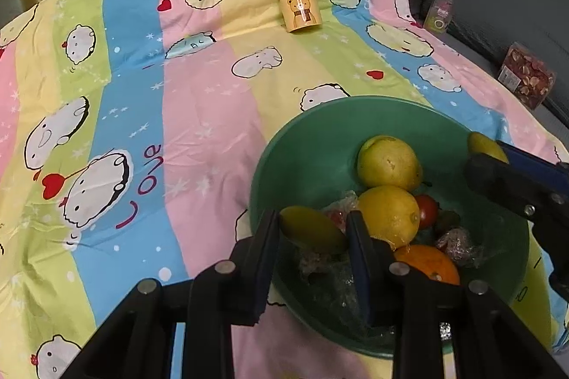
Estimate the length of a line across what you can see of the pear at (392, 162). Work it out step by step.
Physical size ≈ 5.8 cm
Opposite edges: (356, 159), (420, 165)
Size in pixels = sqrt((420 - 356)^2 + (165 - 159)^2) = 64 px
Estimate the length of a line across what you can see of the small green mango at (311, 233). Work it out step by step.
Physical size ≈ 1.9 cm
Opposite edges: (307, 250), (318, 210)
Size in pixels = sqrt((318 - 307)^2 + (250 - 210)^2) = 41 px
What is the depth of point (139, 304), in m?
0.054
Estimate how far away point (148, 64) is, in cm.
39.5
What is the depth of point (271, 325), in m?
0.152
